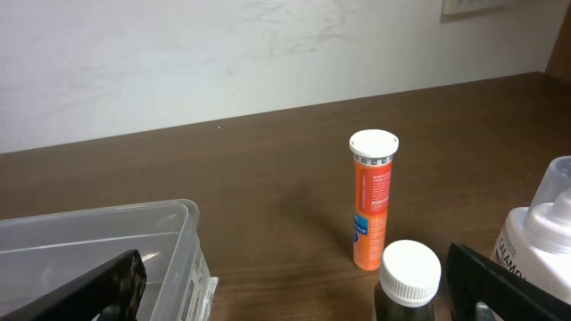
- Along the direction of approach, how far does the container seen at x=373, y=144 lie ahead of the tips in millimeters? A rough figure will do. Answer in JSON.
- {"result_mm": 121}
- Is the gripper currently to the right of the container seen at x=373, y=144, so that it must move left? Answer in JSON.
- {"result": false}
